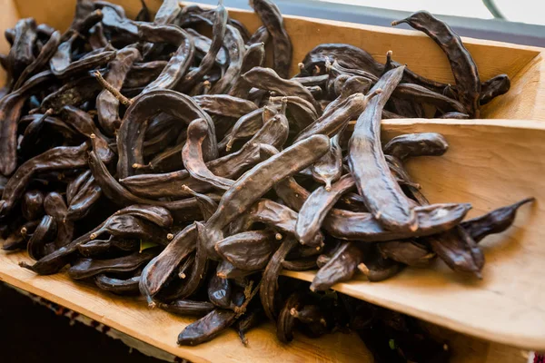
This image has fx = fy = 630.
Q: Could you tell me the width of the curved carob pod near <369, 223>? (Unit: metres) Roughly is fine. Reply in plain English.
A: The width across the curved carob pod near <369, 223> works out to 0.02 meters.
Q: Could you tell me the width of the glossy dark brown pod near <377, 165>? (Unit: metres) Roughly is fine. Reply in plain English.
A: The width across the glossy dark brown pod near <377, 165> works out to 0.03 meters.
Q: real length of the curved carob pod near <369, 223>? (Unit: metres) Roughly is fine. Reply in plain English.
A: The maximum extent of the curved carob pod near <369, 223> is roughly 0.15 meters.
